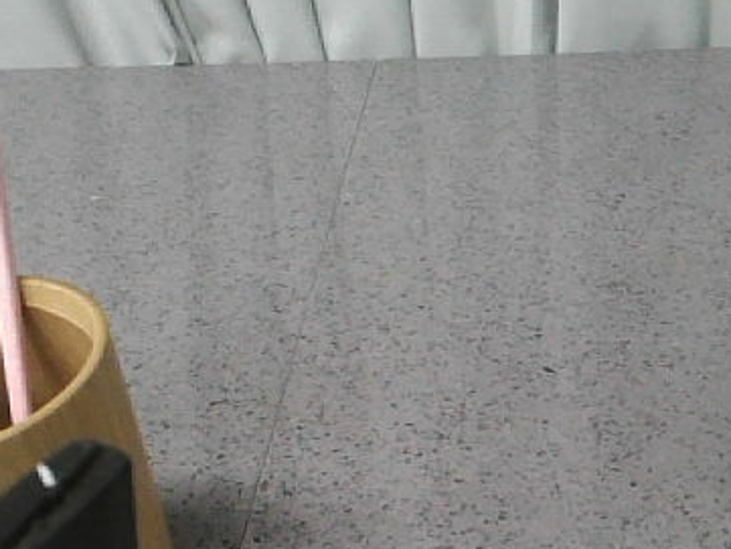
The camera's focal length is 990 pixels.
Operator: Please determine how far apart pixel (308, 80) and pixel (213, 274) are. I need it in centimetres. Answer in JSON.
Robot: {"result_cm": 24.5}
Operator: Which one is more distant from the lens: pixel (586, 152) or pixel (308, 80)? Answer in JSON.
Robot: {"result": "pixel (308, 80)"}
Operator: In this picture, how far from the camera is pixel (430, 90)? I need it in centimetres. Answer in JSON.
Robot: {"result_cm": 71.3}
